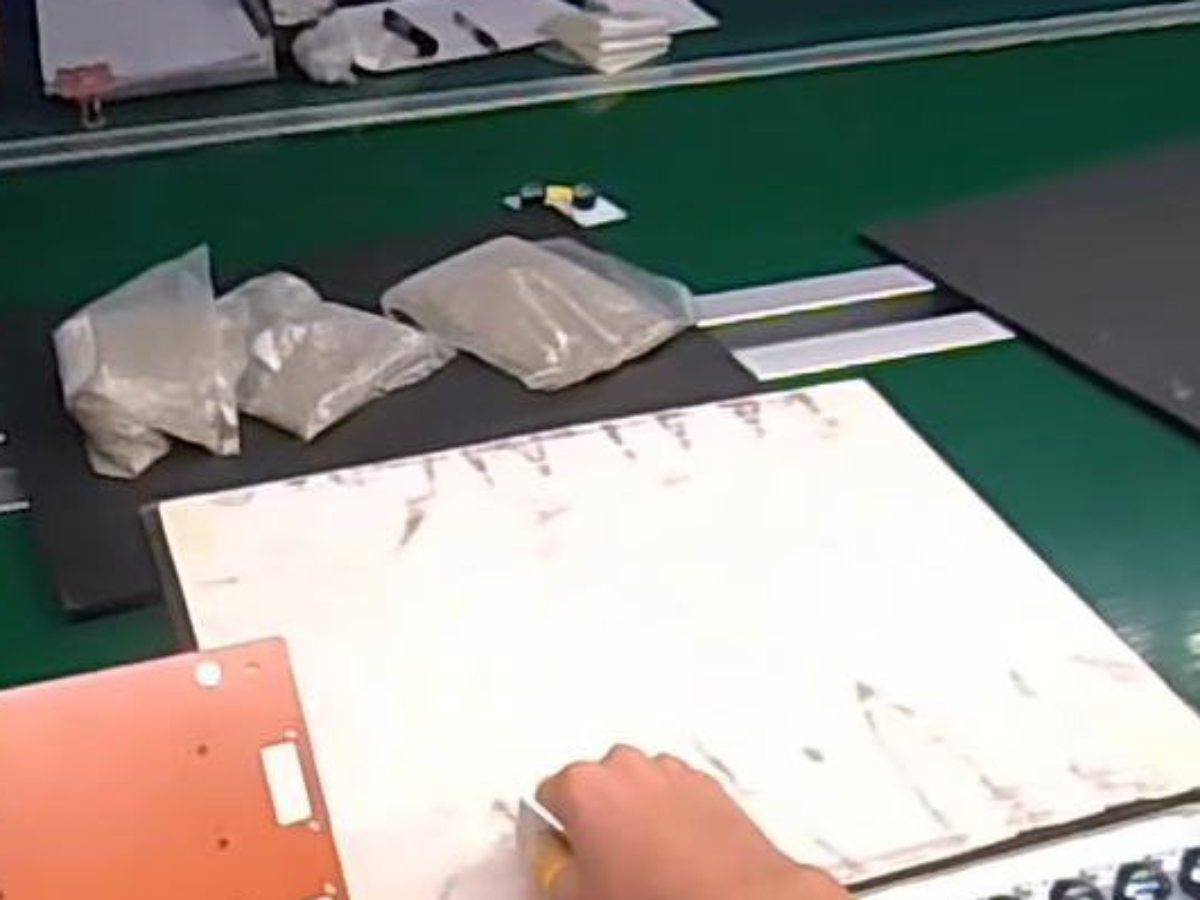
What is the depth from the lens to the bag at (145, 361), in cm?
93.3
